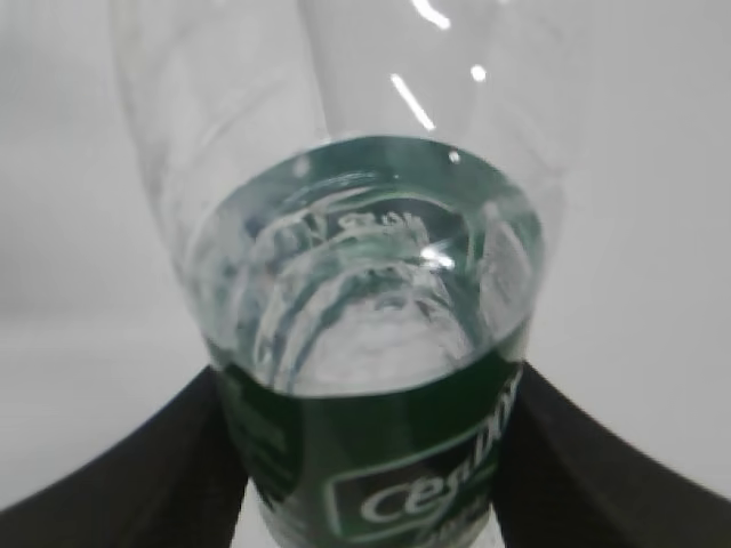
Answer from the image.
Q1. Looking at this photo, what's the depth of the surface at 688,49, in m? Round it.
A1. 0.30 m

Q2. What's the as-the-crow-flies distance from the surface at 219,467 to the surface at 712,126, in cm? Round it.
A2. 31 cm

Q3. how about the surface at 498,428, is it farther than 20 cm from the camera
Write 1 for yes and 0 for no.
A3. 0

